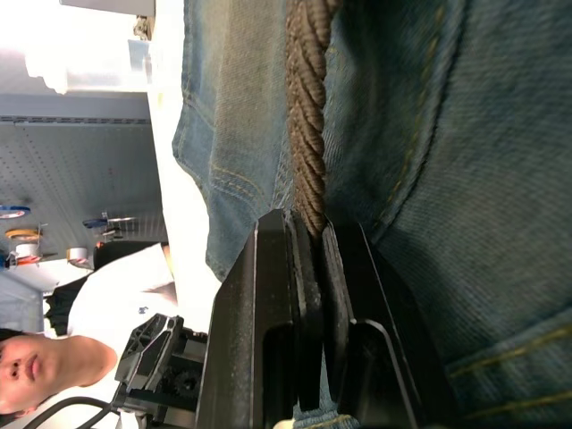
Q: How much extra depth does the spot at pixel column 127, row 37 have over the spot at pixel column 369, row 34 in cm? Tell me briefly.
A: Roughly 37.0 cm farther from the camera.
Q: How far would I have to move to get from the spot at pixel column 369, row 34 to the spot at pixel column 127, row 37 in a straight line in cm? Tell me briefly.
A: I'd say 47.2 cm.
Q: From the camera's viewpoint, is the spot at pixel column 534, row 298 closer in than the spot at pixel column 372, row 214? Reply YES or NO.
A: YES
Q: Between the spot at pixel column 234, row 291 and the spot at pixel column 534, row 298, how far is it in cm? Tell me briefly.
A: 5.6 cm
Q: I need to know if the spot at pixel column 239, row 271 is closer than 15 cm to the camera. Reply YES or NO.
A: YES
Q: Quick one: the spot at pixel column 234, row 291 or the spot at pixel column 156, row 323, which is farther out from the camera? Tell me briefly.
A: The farther one is the spot at pixel column 156, row 323.
